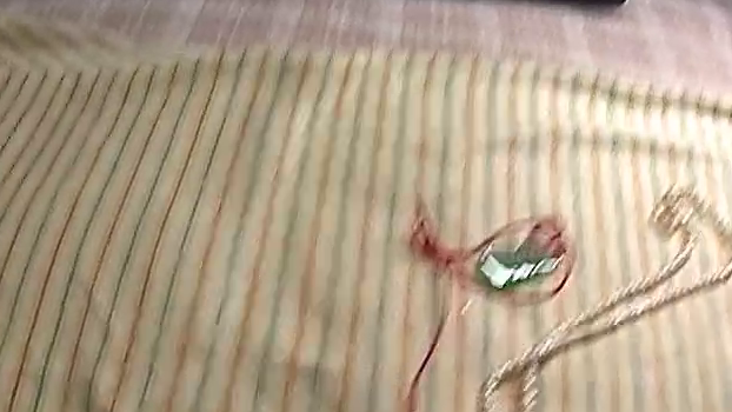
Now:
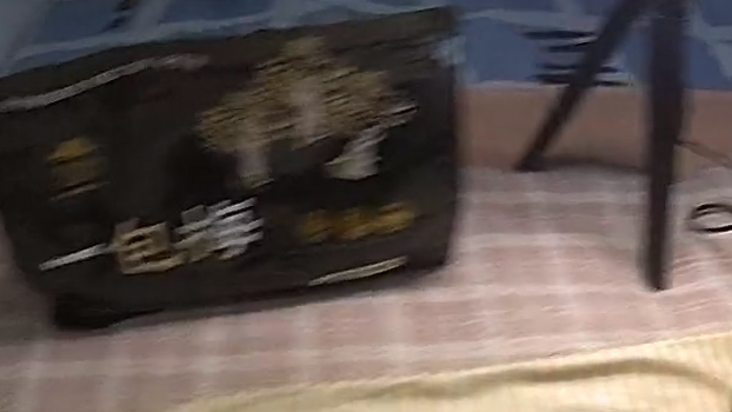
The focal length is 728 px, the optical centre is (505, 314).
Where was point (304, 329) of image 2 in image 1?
[487, 18]
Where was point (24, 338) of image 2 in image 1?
out of view
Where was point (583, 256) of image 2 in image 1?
out of view
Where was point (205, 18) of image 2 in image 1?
out of view
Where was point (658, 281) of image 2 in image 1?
out of view
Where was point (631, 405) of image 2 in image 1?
out of view
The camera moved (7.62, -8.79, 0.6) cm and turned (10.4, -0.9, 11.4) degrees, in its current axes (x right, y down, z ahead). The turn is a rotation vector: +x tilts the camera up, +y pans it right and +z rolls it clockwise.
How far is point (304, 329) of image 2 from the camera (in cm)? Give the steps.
Match in image 1: (487, 18)
Lens distortion: too large to triangulate
Depth ~ 36.2 cm
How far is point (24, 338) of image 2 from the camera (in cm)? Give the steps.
Match in image 1: out of view, so can't triangulate
Depth ~ 32.9 cm
